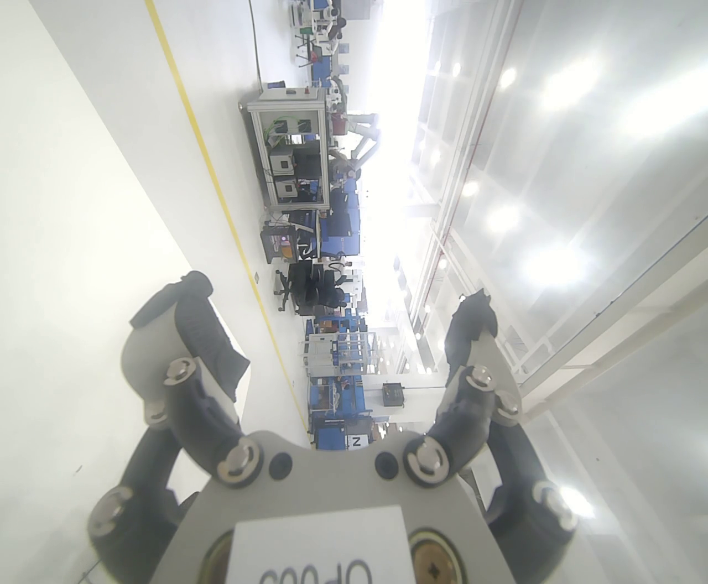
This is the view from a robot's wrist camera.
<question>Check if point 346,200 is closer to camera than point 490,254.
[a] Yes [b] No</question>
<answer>[a]</answer>
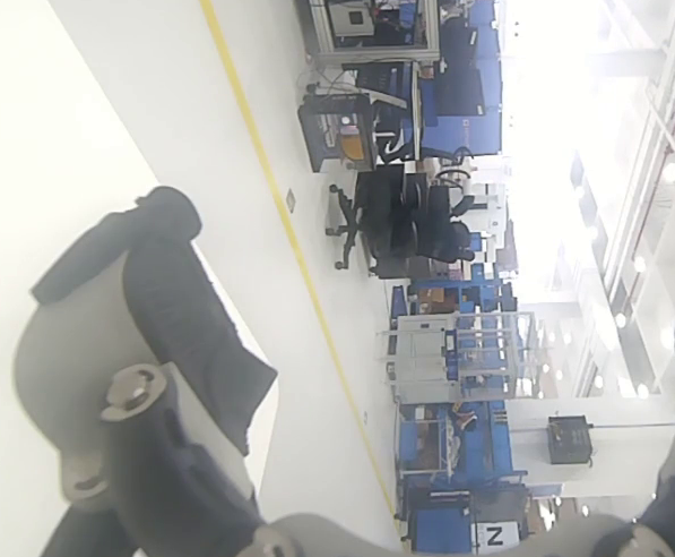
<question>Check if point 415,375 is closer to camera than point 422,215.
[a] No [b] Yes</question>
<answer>[a]</answer>
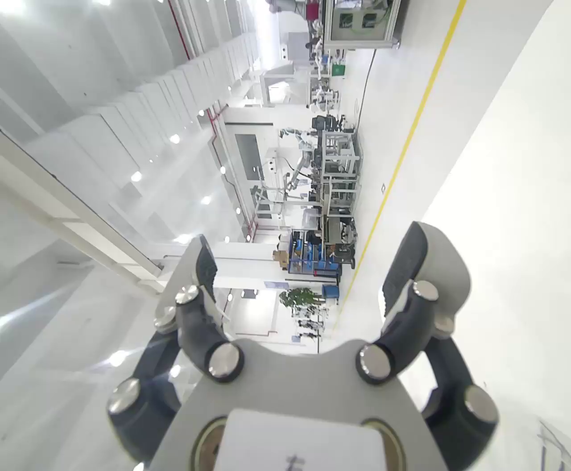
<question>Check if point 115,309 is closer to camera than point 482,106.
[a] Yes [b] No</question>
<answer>[b]</answer>
